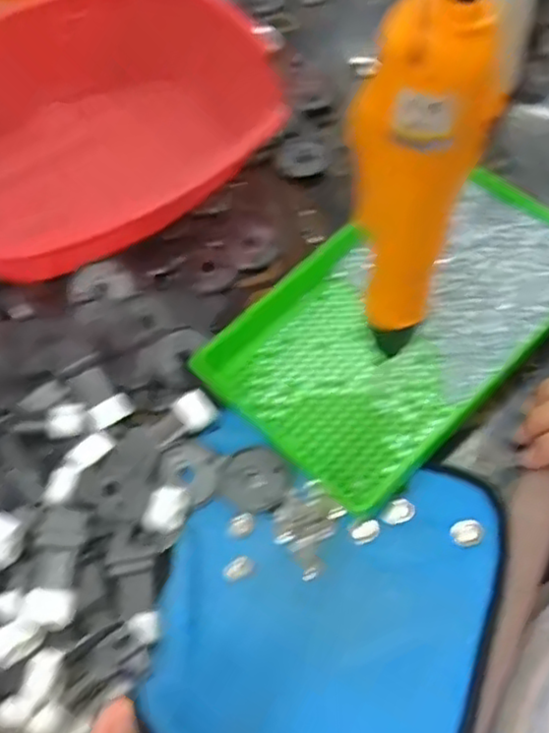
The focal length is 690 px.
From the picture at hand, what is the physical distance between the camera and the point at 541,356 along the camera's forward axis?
46.0 cm

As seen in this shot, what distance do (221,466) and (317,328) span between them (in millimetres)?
116

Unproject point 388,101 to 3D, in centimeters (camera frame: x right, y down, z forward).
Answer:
(3.6, -8.3, 21.9)

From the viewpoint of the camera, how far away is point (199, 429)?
43.9 centimetres

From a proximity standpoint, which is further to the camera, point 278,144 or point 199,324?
point 278,144

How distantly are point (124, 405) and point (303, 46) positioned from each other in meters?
0.395

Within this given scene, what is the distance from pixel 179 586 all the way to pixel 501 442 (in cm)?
21.7

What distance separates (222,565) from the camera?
0.408m

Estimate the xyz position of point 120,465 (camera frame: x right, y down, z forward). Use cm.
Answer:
(-9.4, 6.1, 42.4)

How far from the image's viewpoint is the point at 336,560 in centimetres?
40.6

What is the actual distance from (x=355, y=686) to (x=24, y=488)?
0.223 meters

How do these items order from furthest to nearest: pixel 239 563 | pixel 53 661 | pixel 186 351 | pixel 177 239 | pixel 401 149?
pixel 177 239
pixel 186 351
pixel 239 563
pixel 53 661
pixel 401 149

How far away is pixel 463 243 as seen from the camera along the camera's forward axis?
0.479 meters

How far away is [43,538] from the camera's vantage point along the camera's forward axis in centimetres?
39.2

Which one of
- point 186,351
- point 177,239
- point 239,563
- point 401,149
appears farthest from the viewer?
point 177,239

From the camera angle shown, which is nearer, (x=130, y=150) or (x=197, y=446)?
(x=197, y=446)

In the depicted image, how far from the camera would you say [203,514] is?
1.376 ft

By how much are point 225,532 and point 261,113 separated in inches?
12.27

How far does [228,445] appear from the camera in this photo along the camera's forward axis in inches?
17.16

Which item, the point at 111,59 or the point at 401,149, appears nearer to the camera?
the point at 401,149

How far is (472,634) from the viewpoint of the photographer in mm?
380

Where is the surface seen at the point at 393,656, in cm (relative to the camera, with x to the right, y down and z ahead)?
(6.6, 16.3, 38.0)
